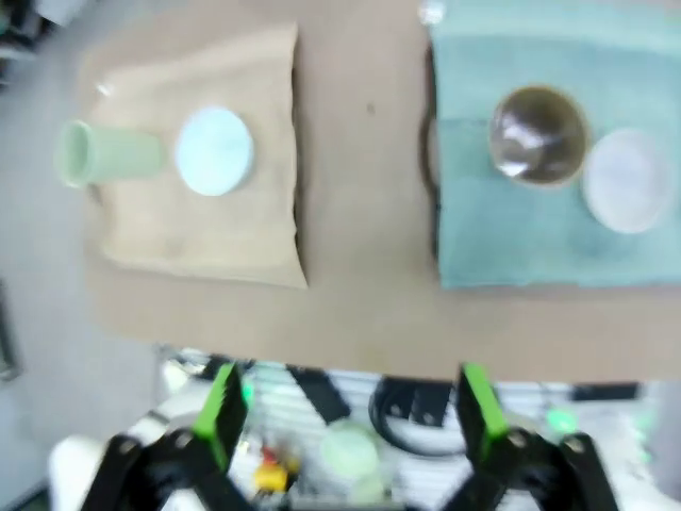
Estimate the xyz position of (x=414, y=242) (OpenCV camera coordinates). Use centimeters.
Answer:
(9.1, -2.7, 47.9)

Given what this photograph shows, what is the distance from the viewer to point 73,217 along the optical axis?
1766mm

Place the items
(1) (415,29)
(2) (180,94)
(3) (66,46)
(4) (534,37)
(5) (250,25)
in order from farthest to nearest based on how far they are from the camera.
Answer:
(3) (66,46)
(2) (180,94)
(5) (250,25)
(1) (415,29)
(4) (534,37)

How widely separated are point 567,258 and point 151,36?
2.346ft

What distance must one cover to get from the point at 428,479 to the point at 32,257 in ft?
8.59

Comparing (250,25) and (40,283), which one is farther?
(40,283)

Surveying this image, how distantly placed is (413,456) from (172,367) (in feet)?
1.85

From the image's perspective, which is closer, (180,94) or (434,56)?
(434,56)

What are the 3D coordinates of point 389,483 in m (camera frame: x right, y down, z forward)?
(0.103, 0.469, 0.731)

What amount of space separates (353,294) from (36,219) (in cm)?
240.1

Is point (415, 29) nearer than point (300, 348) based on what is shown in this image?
Yes

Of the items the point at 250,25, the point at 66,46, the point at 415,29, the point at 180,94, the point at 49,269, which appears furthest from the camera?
the point at 49,269

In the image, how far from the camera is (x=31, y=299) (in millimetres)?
2098

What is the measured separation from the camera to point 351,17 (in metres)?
0.44

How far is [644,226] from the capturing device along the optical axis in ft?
1.11

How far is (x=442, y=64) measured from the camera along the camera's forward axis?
0.41 meters

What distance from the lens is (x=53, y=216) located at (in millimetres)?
1826

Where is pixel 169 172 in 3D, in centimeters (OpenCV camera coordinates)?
(-26.9, -14.3, 55.5)

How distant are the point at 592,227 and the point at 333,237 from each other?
1.086 ft

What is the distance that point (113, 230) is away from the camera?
607mm

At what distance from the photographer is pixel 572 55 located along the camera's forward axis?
35.7 cm

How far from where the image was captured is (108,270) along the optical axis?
0.65 m

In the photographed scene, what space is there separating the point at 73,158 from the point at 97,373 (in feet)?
6.72
